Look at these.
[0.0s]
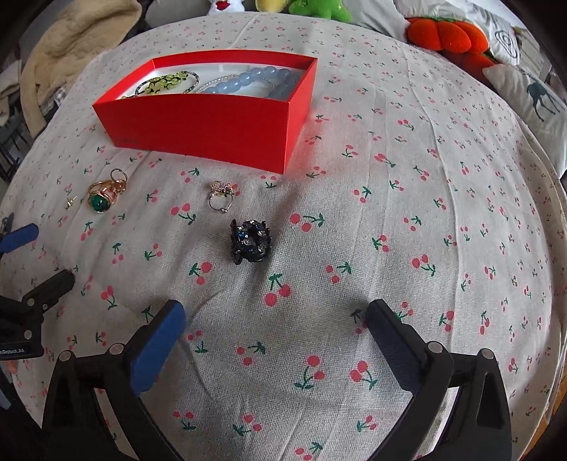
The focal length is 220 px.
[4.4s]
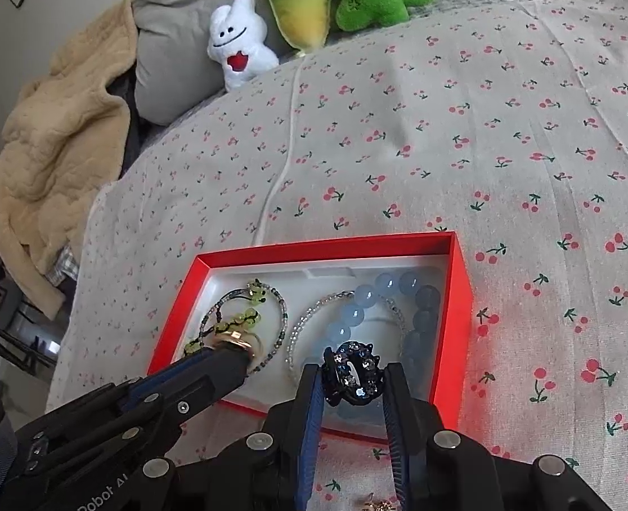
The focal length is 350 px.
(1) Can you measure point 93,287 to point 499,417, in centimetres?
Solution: 68.9
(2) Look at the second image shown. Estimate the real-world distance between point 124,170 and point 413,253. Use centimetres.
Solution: 86.6
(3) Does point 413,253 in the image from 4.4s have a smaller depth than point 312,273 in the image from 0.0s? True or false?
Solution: false
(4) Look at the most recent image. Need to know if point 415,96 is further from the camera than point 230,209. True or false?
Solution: false
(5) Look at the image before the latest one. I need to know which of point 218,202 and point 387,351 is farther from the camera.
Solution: point 218,202
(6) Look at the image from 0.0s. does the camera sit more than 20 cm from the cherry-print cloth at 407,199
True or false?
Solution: false
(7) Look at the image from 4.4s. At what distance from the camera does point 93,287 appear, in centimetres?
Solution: 58.0
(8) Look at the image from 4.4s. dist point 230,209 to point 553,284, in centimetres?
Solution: 29.4
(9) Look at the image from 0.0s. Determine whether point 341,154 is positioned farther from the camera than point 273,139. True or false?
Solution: true
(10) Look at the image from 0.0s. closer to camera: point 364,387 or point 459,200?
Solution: point 364,387
